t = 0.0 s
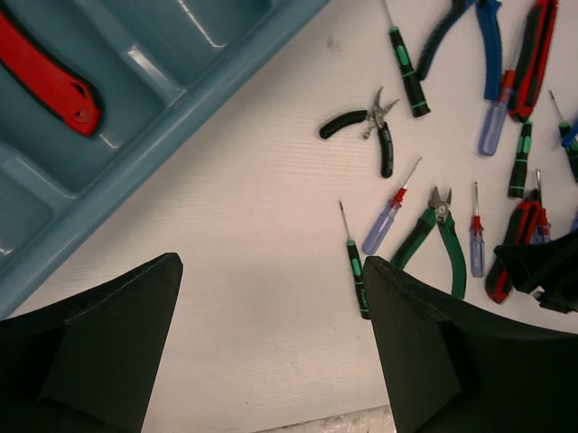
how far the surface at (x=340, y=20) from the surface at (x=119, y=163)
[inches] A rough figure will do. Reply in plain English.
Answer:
About 10 inches apart.
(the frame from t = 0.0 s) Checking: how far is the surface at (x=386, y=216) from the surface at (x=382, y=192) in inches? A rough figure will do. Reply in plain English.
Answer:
Estimated: 1 inch.
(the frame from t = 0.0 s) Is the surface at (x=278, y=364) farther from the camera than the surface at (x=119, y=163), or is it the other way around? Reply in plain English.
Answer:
The surface at (x=278, y=364).
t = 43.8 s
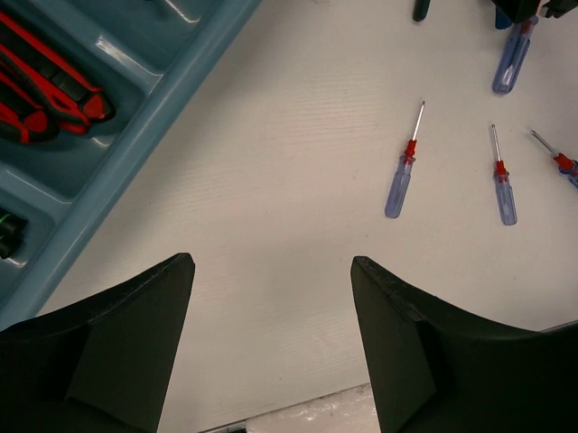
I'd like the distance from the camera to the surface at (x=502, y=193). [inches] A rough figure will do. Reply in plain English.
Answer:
Close to 16 inches.
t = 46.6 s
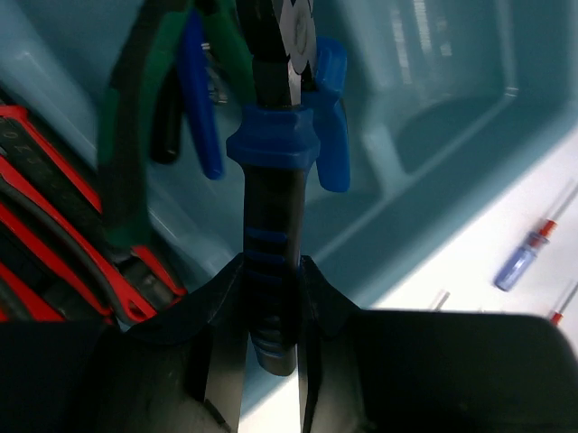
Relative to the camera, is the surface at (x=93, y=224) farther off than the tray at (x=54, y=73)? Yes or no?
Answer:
yes
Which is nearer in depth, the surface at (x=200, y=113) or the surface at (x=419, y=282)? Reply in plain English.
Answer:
The surface at (x=200, y=113), it seems.
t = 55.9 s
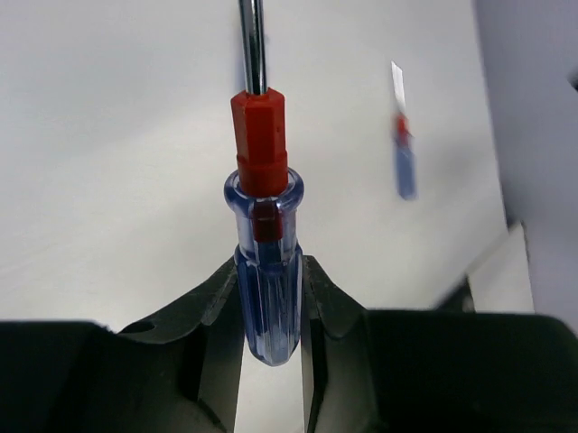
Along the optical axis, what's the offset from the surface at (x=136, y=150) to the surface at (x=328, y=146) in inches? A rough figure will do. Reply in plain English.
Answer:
Looks like 4 inches.
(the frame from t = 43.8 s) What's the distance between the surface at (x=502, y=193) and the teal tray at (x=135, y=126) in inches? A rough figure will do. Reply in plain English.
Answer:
It comes to 16 inches.
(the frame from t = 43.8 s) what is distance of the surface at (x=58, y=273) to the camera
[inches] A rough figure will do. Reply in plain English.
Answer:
Roughly 9 inches.
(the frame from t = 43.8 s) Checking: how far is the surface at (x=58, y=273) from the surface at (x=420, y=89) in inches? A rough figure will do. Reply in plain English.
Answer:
The distance is about 15 inches.
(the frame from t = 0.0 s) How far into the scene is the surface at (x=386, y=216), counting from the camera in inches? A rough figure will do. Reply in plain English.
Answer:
Close to 16 inches.
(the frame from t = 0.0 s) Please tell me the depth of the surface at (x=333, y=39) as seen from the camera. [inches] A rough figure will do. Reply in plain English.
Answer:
The surface at (x=333, y=39) sits about 14 inches away.
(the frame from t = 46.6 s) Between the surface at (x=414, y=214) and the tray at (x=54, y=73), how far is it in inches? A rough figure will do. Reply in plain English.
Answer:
About 8 inches apart.
